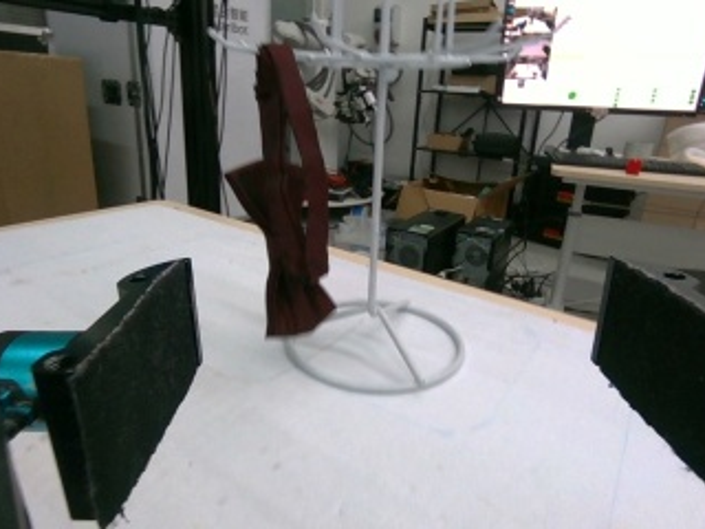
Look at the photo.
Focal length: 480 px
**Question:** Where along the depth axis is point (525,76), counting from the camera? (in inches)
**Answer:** approximately 64.7 in

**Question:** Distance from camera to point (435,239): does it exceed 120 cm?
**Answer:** yes

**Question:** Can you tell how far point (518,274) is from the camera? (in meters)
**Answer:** approximately 2.392 m

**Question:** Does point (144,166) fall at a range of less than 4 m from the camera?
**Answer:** yes

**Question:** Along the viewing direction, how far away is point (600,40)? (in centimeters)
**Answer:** approximately 152.4 cm

